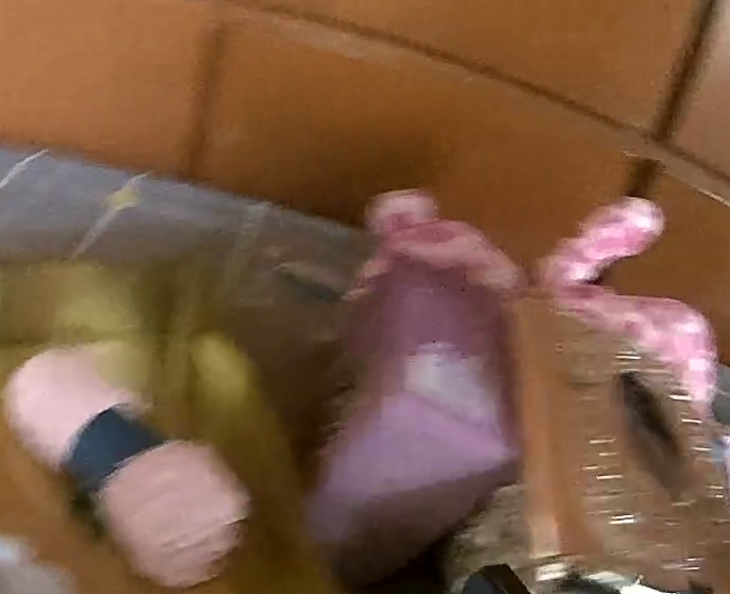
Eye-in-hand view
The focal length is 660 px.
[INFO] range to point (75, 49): 50.7 cm
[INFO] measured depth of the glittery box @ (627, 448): 24.1 cm
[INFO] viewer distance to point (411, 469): 23.8 cm
